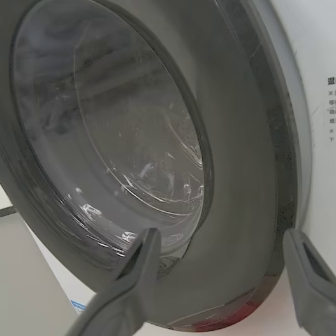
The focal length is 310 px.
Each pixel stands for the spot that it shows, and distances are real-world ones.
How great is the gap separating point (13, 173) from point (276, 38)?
438mm

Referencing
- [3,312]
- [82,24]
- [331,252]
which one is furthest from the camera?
[3,312]

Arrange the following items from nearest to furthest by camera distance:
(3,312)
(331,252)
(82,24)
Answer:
(331,252) < (82,24) < (3,312)

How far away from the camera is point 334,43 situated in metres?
0.198

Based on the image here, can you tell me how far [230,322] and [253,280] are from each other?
0.083 m

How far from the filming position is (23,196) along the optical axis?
51.4 centimetres

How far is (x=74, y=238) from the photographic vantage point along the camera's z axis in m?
0.490

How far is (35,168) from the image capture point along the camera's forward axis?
0.501 metres

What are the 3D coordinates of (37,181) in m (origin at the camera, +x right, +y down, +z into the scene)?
(-0.195, 0.021, 0.503)

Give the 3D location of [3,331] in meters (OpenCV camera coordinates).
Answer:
(-0.415, 0.416, 0.823)

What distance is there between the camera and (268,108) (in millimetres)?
199

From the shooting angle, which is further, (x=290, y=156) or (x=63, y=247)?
(x=63, y=247)

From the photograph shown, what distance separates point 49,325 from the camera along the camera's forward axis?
0.804 meters

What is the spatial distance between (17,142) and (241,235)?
1.220ft

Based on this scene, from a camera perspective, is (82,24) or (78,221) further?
(78,221)

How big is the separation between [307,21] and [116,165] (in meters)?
0.328

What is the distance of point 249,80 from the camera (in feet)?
0.648

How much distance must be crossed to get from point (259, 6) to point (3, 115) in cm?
39.2

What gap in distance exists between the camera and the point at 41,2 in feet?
1.100

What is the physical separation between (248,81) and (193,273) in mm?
227

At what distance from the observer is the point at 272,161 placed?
0.213 meters

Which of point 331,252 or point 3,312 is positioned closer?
point 331,252

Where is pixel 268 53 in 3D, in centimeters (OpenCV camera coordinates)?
(6.0, -6.9, 18.7)
